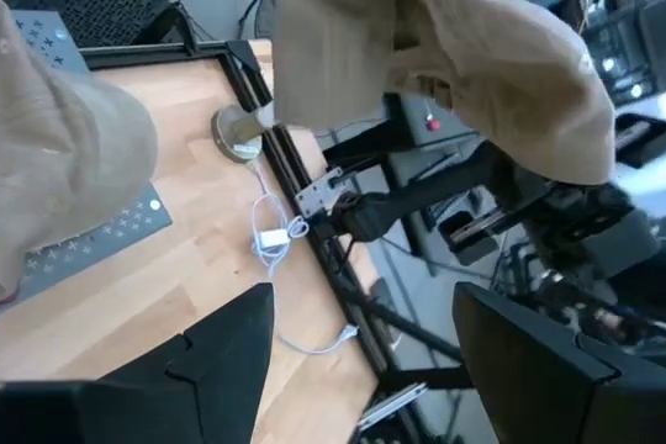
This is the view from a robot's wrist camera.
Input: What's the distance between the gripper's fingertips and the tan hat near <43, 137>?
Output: The tan hat near <43, 137> is located 23.7 cm from the end effector's fingertips.
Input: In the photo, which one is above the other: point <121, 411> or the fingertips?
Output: In the photo, the fingertips are above point <121, 411>.
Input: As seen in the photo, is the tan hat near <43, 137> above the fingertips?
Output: Yes.
